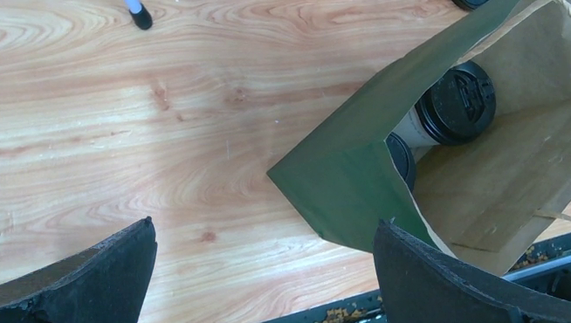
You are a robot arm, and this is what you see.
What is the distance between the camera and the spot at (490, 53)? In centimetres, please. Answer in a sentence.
From the viewpoint of this photo, the spot at (490, 53) is 37.9 centimeters away.
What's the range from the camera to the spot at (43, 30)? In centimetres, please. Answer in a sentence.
Seen from the camera, the spot at (43, 30) lies at a depth of 40.2 centimeters.
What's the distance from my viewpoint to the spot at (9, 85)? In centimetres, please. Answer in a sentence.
The spot at (9, 85) is at a depth of 38.7 centimeters.
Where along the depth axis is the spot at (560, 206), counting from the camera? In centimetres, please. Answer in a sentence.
The spot at (560, 206) sits 23.8 centimeters from the camera.
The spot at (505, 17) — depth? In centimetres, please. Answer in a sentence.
As far as I can tell, the spot at (505, 17) is 24.1 centimeters from the camera.
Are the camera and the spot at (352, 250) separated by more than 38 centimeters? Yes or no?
Yes
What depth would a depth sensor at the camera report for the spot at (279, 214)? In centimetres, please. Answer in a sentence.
The depth of the spot at (279, 214) is 46.3 centimeters.
